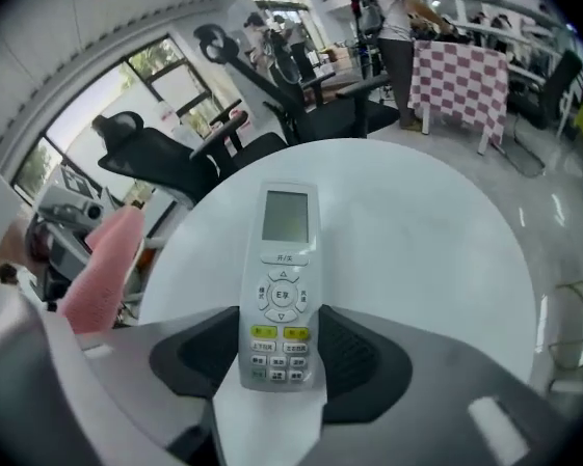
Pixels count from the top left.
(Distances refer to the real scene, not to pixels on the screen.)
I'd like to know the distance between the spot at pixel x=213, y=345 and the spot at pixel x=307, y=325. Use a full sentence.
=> The spot at pixel x=213, y=345 and the spot at pixel x=307, y=325 sit about 53 mm from each other.
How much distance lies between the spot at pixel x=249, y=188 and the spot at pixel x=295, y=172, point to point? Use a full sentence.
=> Measured in 3D, the distance from the spot at pixel x=249, y=188 to the spot at pixel x=295, y=172 is 80 mm.
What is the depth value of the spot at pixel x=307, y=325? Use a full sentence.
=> The camera sees the spot at pixel x=307, y=325 at a depth of 86 mm.
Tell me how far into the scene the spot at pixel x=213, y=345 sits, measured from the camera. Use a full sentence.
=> The distance from the camera to the spot at pixel x=213, y=345 is 61 mm.
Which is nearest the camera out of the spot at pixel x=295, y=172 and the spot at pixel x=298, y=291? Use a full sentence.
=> Looking at the spot at pixel x=295, y=172 and the spot at pixel x=298, y=291, what sits nearer the lens is the spot at pixel x=298, y=291.
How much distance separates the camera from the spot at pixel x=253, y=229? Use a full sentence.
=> The distance between the lens and the spot at pixel x=253, y=229 is 99 mm.
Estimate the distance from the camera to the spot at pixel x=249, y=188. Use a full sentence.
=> From the viewpoint of this photo, the spot at pixel x=249, y=188 is 246 mm away.
